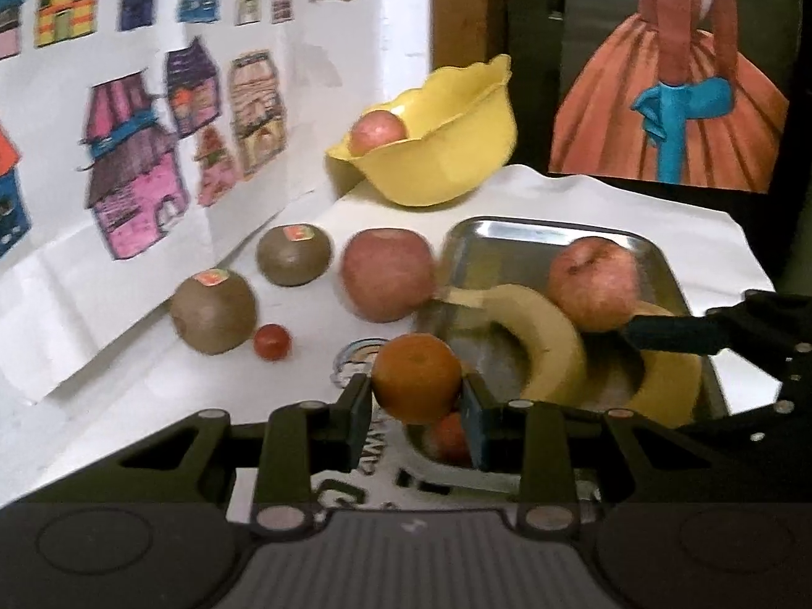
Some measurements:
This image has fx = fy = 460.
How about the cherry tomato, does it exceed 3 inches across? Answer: no
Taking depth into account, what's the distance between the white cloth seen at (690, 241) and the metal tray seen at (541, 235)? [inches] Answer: 7
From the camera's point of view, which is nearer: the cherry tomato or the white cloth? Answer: cherry tomato
